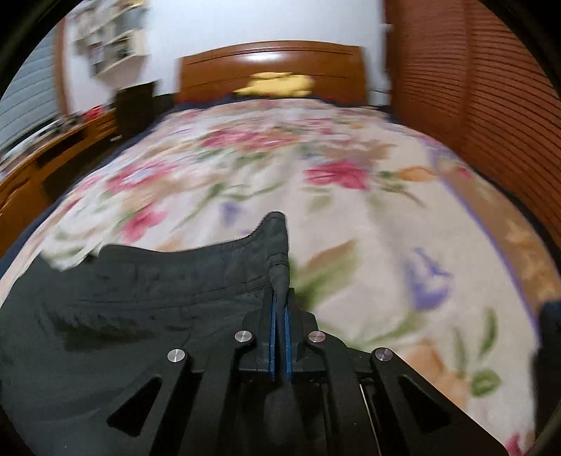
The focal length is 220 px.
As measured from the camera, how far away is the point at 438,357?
0.581ft

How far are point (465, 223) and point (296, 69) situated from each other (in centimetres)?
153.5

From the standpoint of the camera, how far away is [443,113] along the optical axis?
2.005 ft

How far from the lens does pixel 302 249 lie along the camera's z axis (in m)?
0.329

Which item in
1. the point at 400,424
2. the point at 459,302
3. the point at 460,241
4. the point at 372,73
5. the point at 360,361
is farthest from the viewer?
the point at 372,73

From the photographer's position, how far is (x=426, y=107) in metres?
0.733

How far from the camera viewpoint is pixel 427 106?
71.8 centimetres

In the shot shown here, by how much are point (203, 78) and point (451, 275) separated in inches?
74.01

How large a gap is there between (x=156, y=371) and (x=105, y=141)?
191.5 cm

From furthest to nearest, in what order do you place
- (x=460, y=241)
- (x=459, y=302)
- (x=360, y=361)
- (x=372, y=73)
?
(x=372, y=73), (x=460, y=241), (x=459, y=302), (x=360, y=361)

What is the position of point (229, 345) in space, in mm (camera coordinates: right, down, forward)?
(-16, 35, 77)

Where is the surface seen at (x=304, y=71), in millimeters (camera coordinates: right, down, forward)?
(212, -1215, 1253)

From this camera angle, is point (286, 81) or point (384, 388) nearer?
point (384, 388)

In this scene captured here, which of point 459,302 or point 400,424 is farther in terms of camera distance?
point 459,302

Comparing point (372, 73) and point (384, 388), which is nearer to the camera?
point (384, 388)

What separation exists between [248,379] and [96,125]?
6.216 feet

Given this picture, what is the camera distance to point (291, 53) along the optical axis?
118.8cm

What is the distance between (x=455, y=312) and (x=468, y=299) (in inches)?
1.31

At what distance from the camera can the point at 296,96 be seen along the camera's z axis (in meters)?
1.255

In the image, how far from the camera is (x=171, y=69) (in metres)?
1.335

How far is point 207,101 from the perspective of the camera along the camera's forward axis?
1.436 m

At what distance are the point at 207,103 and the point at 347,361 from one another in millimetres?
1832

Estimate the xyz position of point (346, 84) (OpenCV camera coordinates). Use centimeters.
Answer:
(50.4, -113.1, 126.0)
